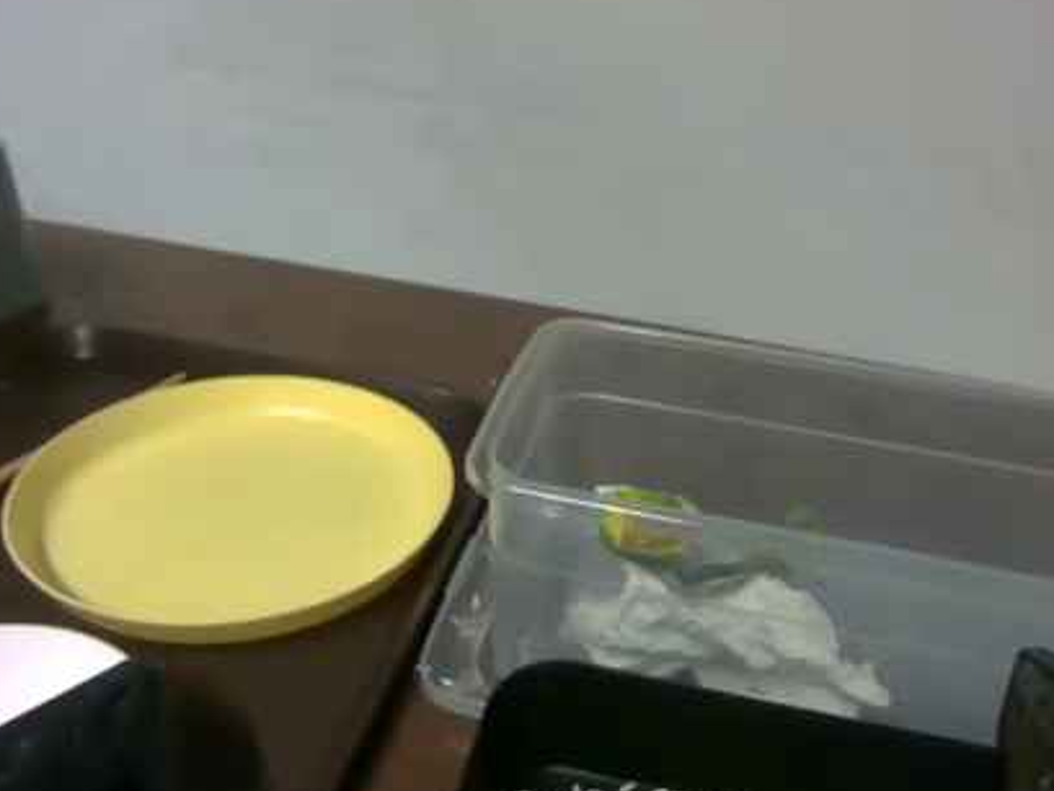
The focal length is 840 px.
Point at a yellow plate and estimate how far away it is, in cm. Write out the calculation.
Pixel: (226, 507)
Endpoints: (3, 510), (445, 510)
Size in pixels = 445 − 3 = 442 px
Real size ≈ 18.0 cm
Distance from the camera = focal length × real size ÷ size in pixels = 840 × 18.0 ÷ 442 = 34.2 cm
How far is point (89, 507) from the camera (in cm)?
36.7
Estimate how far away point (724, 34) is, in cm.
51.2
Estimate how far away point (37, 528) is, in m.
0.346
